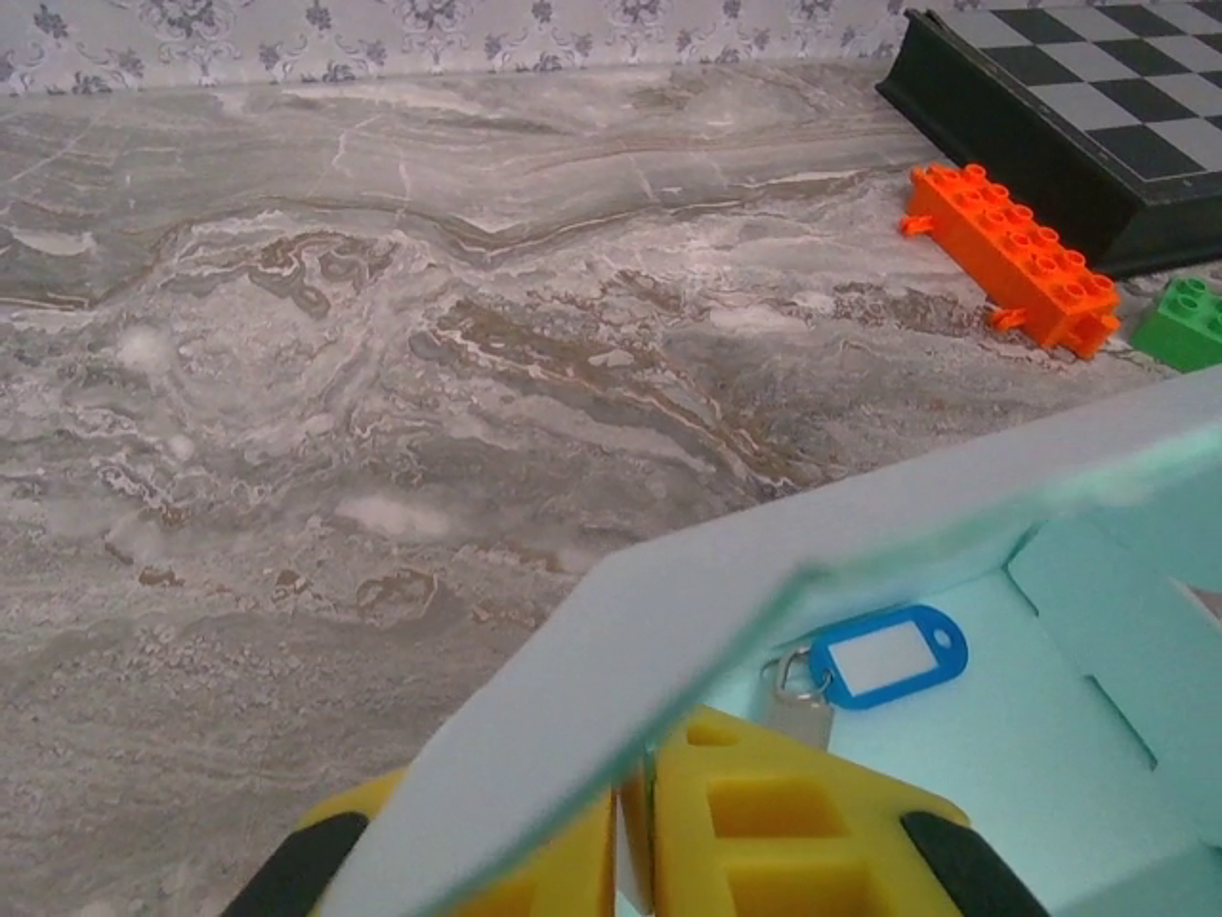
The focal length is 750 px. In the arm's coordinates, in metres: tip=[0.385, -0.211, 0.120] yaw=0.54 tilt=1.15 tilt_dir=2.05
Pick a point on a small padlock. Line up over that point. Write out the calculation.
Small padlock: at (804, 715)
Going straight down, the gripper lands at: (568, 894)
Offset right in the picture ≈ 0.059 m
Offset up in the picture ≈ 0.042 m
Picture right, in the arm's axes = (cos(yaw), sin(yaw)) = (cos(0.54), sin(0.54)) = (0.858, 0.514)
Picture up, in the arm's axes = (-sin(yaw), cos(yaw)) = (-0.514, 0.858)
Move = offset right × picture right + offset up × picture up = 0.059 × (0.858, 0.514) + 0.042 × (-0.514, 0.858) = (0.029, 0.066) m
New position = tip + move = (0.385, -0.211) + (0.029, 0.066) = (0.414, -0.145) m
Distance to move = √(0.029² + 0.066²) = 0.072 m
Lined up already (within 0.02 m)? 0.072 ≥ 0.02, so no
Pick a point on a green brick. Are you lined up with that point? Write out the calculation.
Green brick: at (1180, 333)
Going straight down, the gripper lands at: (568, 894)
Offset right in the picture ≈ 0.236 m
Offset up in the picture ≈ 0.200 m
Picture right, in the arm's axes = (cos(yaw), sin(yaw)) = (cos(0.54), sin(0.54)) = (0.858, 0.514)
Picture up, in the arm's axes = (-sin(yaw), cos(yaw)) = (-0.514, 0.858)
Move = offset right × picture right + offset up × picture up = 0.236 × (0.858, 0.514) + 0.200 × (-0.514, 0.858) = (0.100, 0.293) m
New position = tip + move = (0.385, -0.211) + (0.100, 0.293) = (0.485, 0.082) m
Distance to move = √(0.100² + 0.293²) = 0.310 m
Lined up (within 0.02 m)? 0.310 ≥ 0.02, so no
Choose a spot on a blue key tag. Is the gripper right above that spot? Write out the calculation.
Blue key tag: at (871, 660)
Going straight down, the gripper lands at: (568, 894)
Offset right in the picture ≈ 0.079 m
Offset up in the picture ≈ 0.056 m
Picture right, in the arm's axes = (cos(yaw), sin(yaw)) = (cos(0.54), sin(0.54)) = (0.858, 0.514)
Picture up, in the arm's axes = (-sin(yaw), cos(yaw)) = (-0.514, 0.858)
Move = offset right × picture right + offset up × picture up = 0.079 × (0.858, 0.514) + 0.056 × (-0.514, 0.858) = (0.039, 0.089) m
New position = tip + move = (0.385, -0.211) + (0.039, 0.089) = (0.424, -0.122) m
Distance to move = √(0.039² + 0.089²) = 0.097 m
Lined up (within 0.02 m)? 0.097 ≥ 0.02, so no
